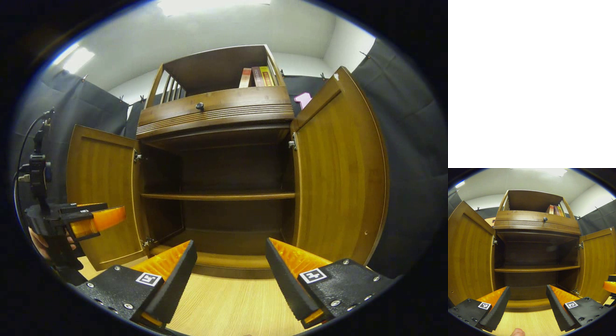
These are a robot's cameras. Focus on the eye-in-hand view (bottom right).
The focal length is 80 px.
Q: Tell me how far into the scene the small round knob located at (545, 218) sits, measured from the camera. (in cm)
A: That's 39.4 cm.
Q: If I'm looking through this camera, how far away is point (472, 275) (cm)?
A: Close to 16.2 cm.
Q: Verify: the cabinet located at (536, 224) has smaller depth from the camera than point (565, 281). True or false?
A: True
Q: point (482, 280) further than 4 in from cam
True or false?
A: True
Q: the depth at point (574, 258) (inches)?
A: Point (574, 258) sits about 19.9 in away.
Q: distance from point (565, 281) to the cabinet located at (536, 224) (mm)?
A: Roughly 597 mm in a straight line.
